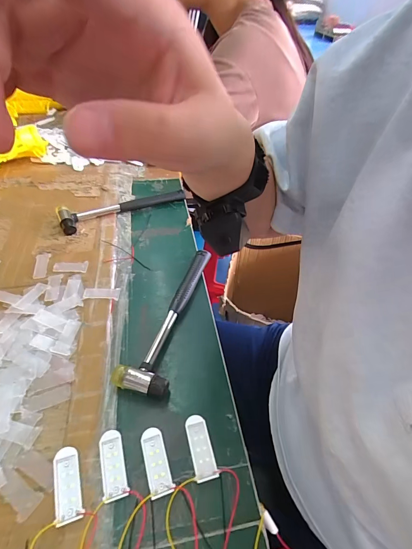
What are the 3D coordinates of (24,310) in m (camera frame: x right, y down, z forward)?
(-0.232, 0.046, 0.391)

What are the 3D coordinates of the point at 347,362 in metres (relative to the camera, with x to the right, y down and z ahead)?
(0.100, 0.063, 0.214)

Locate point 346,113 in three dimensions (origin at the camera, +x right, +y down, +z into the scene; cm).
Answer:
(10.5, -12.0, 22.5)

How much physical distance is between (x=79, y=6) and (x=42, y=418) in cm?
34.0

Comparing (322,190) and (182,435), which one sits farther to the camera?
(182,435)

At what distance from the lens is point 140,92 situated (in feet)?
0.417

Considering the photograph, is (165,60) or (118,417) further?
(118,417)

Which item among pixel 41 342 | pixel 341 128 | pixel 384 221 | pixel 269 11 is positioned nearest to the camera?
pixel 384 221

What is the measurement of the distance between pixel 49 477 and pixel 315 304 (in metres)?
0.287

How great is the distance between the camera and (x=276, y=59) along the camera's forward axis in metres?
0.669

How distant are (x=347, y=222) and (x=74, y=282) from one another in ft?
1.204

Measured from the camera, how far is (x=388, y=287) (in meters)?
0.197

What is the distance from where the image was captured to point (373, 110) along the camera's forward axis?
0.717 ft

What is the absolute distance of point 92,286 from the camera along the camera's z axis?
0.443 meters

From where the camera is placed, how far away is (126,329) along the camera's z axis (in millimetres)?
394

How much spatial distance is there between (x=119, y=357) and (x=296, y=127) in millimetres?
308

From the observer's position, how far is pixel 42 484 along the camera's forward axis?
0.270 metres

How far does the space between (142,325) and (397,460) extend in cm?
29.8

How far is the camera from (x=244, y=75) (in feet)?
2.054

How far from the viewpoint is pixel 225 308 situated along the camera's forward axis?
0.772 metres

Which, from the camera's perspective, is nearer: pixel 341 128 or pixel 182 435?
pixel 341 128

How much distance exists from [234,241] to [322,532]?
32.3cm

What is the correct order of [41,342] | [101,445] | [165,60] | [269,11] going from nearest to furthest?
[165,60]
[101,445]
[41,342]
[269,11]
